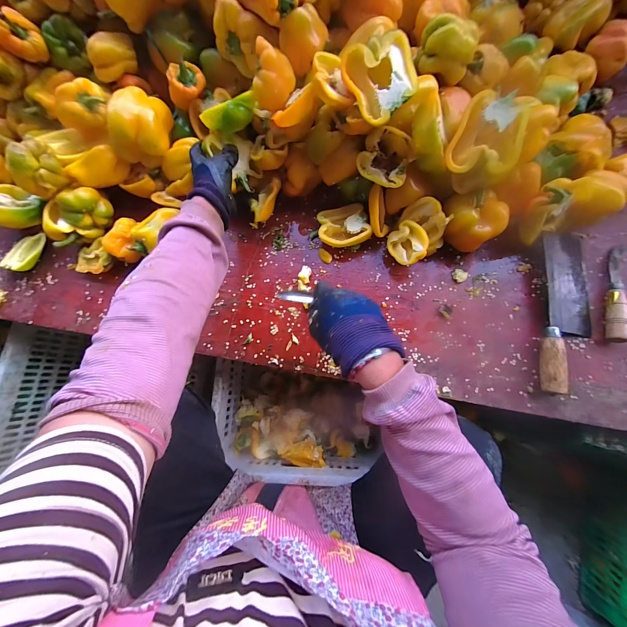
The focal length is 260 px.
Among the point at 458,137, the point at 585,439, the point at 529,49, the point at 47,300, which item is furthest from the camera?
the point at 585,439

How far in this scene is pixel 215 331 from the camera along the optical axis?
0.474m

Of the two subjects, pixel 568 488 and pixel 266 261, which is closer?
pixel 266 261

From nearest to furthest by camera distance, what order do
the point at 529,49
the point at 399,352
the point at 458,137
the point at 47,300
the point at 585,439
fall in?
1. the point at 399,352
2. the point at 458,137
3. the point at 529,49
4. the point at 47,300
5. the point at 585,439

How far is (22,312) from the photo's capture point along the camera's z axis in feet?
1.683

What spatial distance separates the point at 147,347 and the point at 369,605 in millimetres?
287

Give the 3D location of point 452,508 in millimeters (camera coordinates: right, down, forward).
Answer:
(131, 184, 249)

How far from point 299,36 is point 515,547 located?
0.697m

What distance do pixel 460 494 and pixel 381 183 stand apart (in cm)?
42.2

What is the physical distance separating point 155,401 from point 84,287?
0.445 meters

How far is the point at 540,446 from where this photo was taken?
0.758m

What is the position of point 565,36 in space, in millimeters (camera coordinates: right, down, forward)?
(510, -561, 535)

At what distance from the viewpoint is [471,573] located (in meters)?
0.231

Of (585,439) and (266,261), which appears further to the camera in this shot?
(585,439)

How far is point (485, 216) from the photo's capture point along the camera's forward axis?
430mm

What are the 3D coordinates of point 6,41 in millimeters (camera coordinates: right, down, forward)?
(-564, -499, 485)

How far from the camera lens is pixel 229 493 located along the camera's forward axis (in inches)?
16.59

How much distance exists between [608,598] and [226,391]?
1006mm

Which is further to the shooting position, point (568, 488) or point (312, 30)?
point (568, 488)

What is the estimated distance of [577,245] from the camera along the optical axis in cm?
47.3

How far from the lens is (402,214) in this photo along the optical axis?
1.521 ft

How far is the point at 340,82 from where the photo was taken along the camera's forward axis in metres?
0.390

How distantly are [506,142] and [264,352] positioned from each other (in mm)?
483
